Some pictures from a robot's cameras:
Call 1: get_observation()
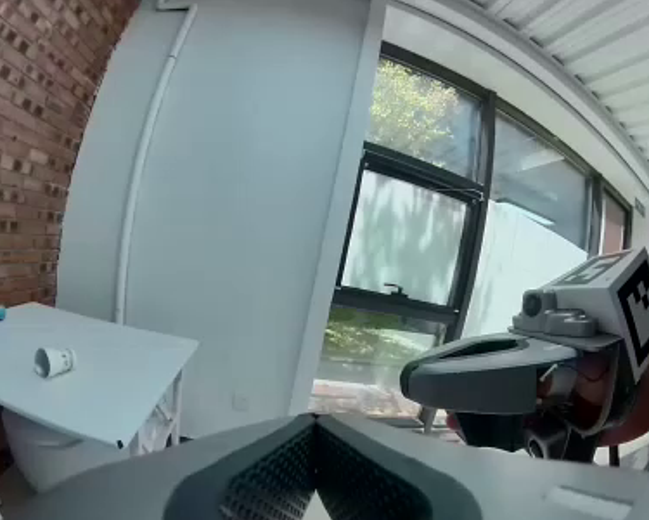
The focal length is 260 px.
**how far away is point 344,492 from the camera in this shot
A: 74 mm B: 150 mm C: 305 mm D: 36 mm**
A

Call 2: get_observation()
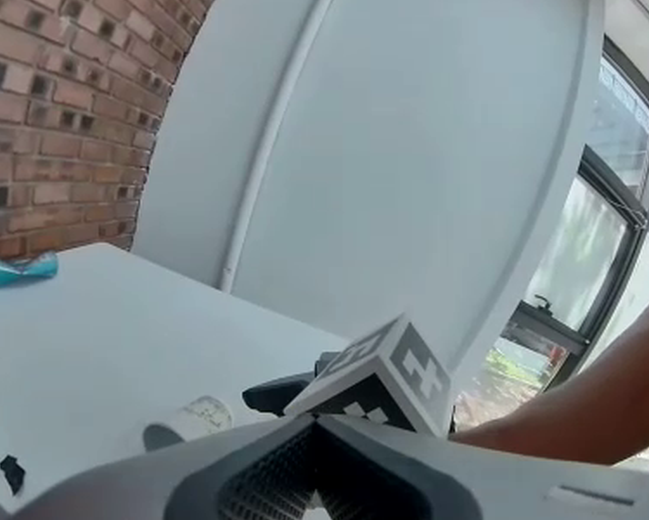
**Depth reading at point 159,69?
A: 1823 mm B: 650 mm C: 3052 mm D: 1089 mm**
B

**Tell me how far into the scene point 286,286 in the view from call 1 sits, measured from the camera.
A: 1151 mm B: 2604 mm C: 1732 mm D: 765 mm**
A

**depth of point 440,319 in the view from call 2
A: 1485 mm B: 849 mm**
B

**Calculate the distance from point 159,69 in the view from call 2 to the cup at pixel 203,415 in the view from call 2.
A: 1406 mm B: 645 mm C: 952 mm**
C

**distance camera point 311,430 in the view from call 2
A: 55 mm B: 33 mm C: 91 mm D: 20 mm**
C

